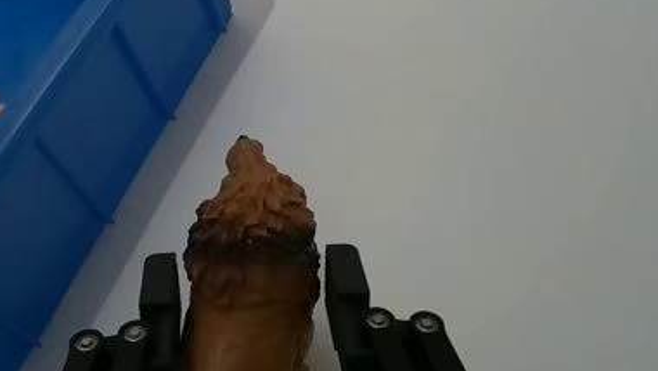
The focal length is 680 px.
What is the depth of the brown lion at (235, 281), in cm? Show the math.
Real span ≈ 3.1 cm
Edge pixels: (189, 279), (319, 287)
Apparent span = √((319 - 189)² + (287 - 279)²) = 130 px
Depth = focal length × real span / apparent span = 680 × 3.1 / 130 = 16.2 cm
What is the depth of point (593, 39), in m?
0.240
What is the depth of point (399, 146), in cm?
23.3
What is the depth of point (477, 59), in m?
0.247
